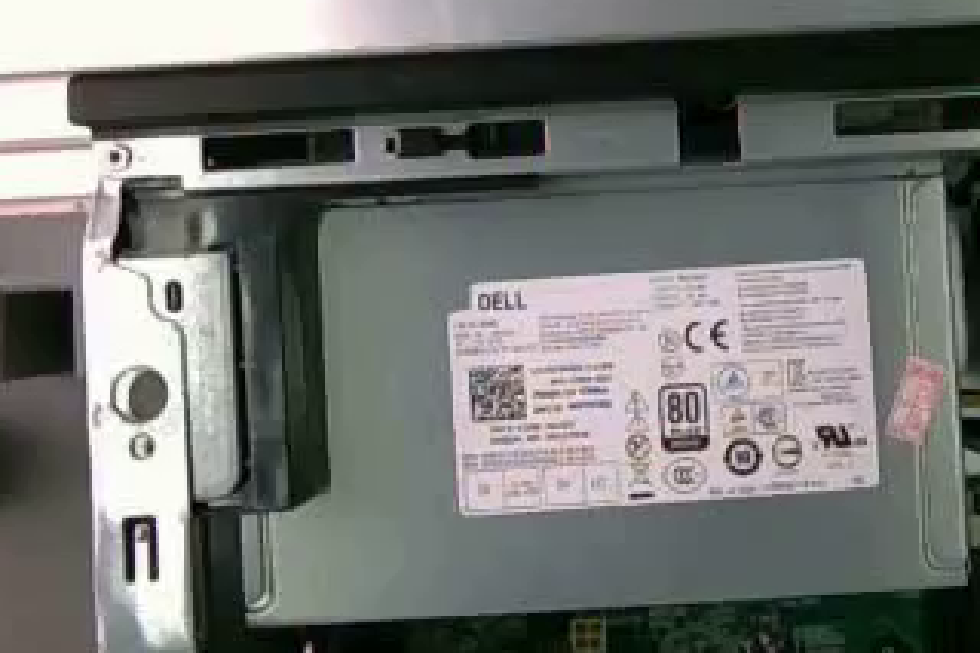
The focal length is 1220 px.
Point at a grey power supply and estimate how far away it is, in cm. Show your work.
Position in the image: (610, 390)
Endpoints: (330, 410), (932, 373)
Size in pixels = √((932 - 330)² + (410 - 373)²) = 603 px
Physical size ≈ 11.1 cm
Distance = focal length × physical size / size in pixels = 1220 × 11.1 / 603 = 22.5 cm
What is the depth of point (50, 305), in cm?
34.9
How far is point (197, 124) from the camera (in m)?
0.212
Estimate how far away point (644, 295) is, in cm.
22.3
